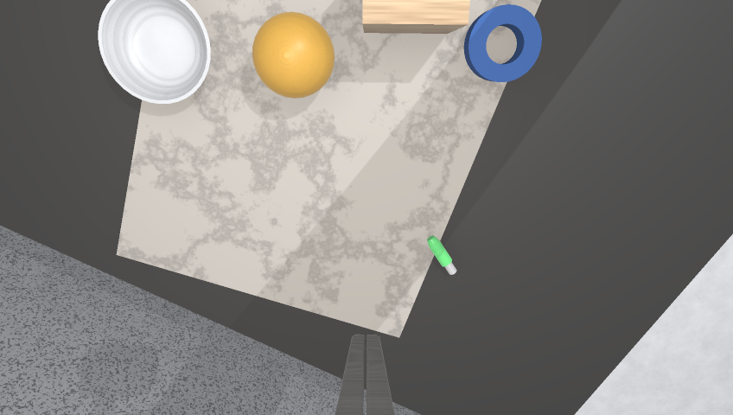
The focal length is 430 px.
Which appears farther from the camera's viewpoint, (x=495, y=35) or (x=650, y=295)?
(x=650, y=295)

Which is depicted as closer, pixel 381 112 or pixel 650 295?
pixel 381 112

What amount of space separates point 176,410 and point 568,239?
1.842 feet

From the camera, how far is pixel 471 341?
47.5 cm

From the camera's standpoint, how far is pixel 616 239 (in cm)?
43.6

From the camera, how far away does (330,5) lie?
369 mm

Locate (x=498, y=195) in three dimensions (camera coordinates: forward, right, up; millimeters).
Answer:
(422, 131, 12)

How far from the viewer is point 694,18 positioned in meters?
0.37

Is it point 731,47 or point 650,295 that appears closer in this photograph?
point 731,47

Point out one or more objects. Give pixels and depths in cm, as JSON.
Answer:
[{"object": "ball", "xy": [293, 54], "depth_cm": 31.9}, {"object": "plug", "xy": [441, 254], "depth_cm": 42.8}, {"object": "bowl", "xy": [155, 47], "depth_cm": 37.7}]

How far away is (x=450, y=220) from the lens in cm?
43.0

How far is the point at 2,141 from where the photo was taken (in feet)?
1.34

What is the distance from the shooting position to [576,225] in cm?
43.1

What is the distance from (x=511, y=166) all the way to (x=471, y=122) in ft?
0.20

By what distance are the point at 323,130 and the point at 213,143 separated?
10.6cm

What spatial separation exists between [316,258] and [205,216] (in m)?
0.12

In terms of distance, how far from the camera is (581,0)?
367 millimetres

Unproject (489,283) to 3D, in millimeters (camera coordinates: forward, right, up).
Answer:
(452, 131, -80)
